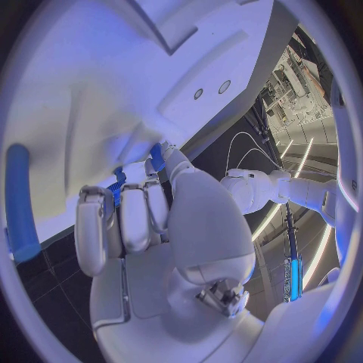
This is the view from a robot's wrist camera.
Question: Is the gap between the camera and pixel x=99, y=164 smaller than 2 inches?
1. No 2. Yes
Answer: 1. No

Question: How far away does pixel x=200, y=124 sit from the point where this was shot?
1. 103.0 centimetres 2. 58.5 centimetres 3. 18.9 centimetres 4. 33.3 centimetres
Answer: 3. 18.9 centimetres

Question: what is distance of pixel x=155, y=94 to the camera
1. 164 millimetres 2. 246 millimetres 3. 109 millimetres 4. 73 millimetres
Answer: 4. 73 millimetres

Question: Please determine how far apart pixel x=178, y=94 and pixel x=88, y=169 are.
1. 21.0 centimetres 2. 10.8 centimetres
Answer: 2. 10.8 centimetres

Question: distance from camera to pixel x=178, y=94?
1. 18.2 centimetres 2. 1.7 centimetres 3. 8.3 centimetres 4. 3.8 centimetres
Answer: 3. 8.3 centimetres

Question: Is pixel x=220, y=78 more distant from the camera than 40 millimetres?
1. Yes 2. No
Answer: 1. Yes

